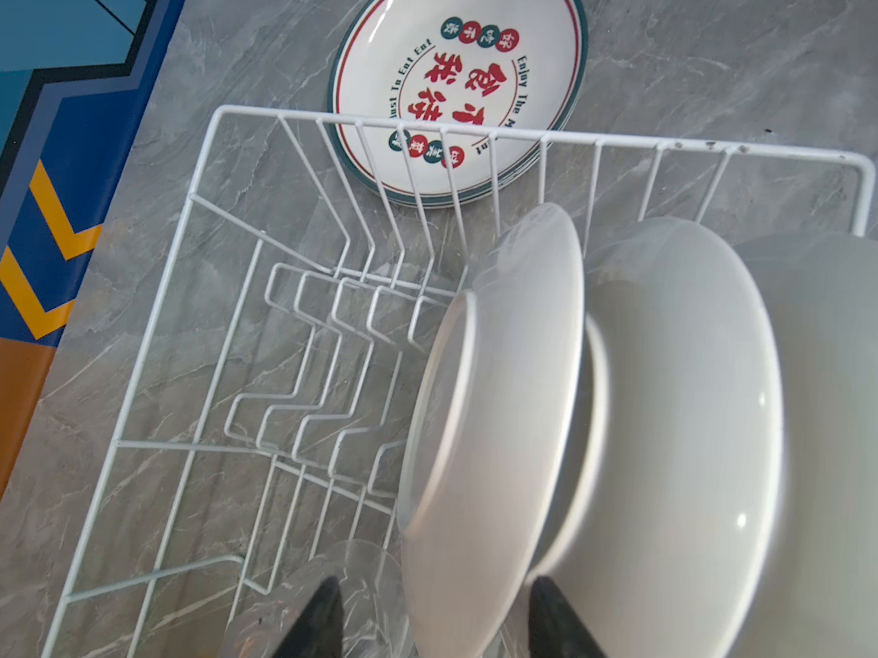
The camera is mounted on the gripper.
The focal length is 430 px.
Suppose the gripper doesn't move. Would the white plate @ x=474, y=54 need to move left to come in line with it?
yes
quick one: in the image, would the white plate @ x=474, y=54 go down or up to get to the dish rack @ x=356, y=272?
down
Hey, can you tell whether the gripper is left or right of the dish rack @ x=356, y=272 in this picture?
right
